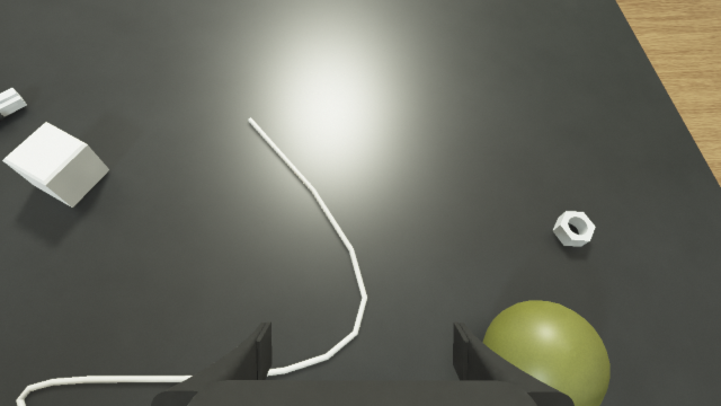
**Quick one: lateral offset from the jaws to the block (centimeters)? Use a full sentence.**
The lateral move that lines the hand up with the block is 16.6cm to the left.

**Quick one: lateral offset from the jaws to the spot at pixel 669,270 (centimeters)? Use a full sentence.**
The lateral move that lines the hand up with the spot at pixel 669,270 is 19.1cm to the right.

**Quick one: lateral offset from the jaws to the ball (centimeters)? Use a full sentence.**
The lateral move that lines the hand up with the ball is 8.2cm to the right.

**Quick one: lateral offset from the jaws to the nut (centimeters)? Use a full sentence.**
The lateral move that lines the hand up with the nut is 13.7cm to the right.

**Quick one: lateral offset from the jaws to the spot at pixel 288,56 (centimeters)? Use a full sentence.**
The lateral move that lines the hand up with the spot at pixel 288,56 is 5.5cm to the left.

